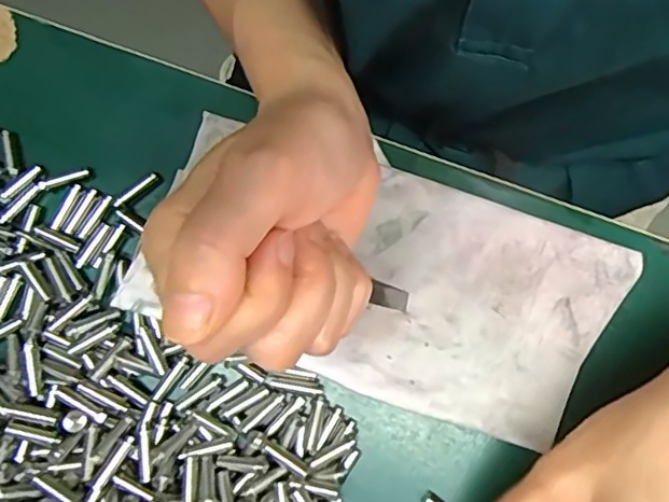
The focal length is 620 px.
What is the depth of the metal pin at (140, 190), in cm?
26.0
